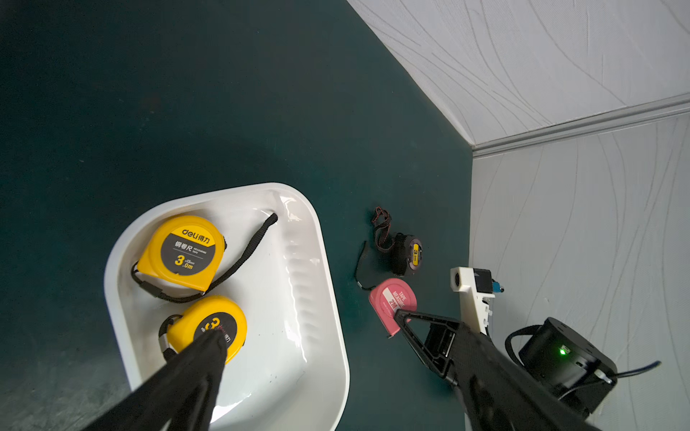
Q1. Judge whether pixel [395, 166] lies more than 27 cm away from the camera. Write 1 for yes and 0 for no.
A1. 1

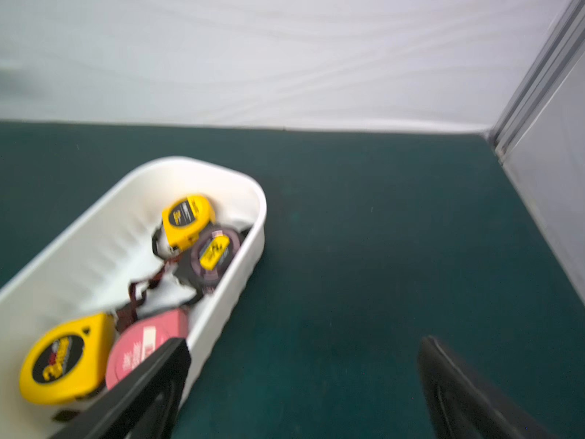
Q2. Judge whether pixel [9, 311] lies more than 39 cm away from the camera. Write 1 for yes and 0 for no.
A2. 0

